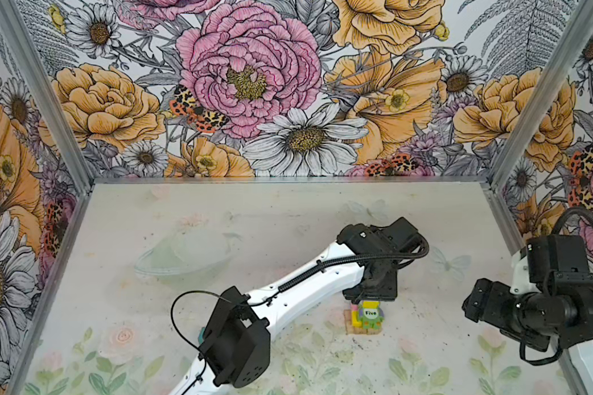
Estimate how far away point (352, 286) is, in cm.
65.9
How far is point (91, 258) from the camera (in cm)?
107.2
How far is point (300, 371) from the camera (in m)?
0.888
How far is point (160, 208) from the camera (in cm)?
118.1
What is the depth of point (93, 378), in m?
0.880
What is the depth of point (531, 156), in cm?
112.9
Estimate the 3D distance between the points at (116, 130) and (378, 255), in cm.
81.6
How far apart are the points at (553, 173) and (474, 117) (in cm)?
23.1
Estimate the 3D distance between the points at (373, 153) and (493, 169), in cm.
36.4
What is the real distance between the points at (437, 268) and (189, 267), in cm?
60.6
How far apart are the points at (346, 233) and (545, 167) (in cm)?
68.8
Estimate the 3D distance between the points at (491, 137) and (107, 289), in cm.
106.7
